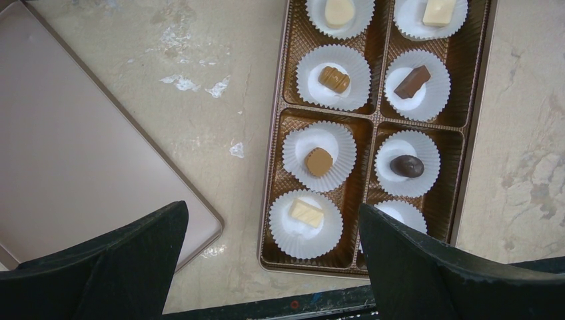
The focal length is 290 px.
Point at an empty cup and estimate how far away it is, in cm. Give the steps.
Pixel: (400, 212)
Opposite edges: (384, 201), (426, 224)
Span in the image = √((426 − 384)² + (224 − 201)²) = 48 px
Real span ≈ 5.3 cm
Depth = focal length × real span ÷ span in the image = 290 × 5.3 ÷ 48 = 32.0 cm
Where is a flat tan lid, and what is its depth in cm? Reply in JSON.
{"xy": [67, 133], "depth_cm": 30.6}
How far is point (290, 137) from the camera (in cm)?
29.3
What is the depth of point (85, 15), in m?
0.298
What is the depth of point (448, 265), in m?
0.071
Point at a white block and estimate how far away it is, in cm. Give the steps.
Pixel: (307, 213)
Opposite edges: (291, 206), (321, 220)
Span in the image = √((321 − 291)² + (220 − 206)²) = 33 px
Real span ≈ 3.8 cm
Depth = focal length × real span ÷ span in the image = 290 × 3.8 ÷ 33 = 33.4 cm
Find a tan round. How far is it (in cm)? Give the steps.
Pixel: (319, 162)
Opposite edges: (309, 171), (328, 153)
Span in the image = √((328 − 309)² + (171 − 153)²) = 26 px
Real span ≈ 2.9 cm
Depth = focal length × real span ÷ span in the image = 290 × 2.9 ÷ 26 = 32.3 cm
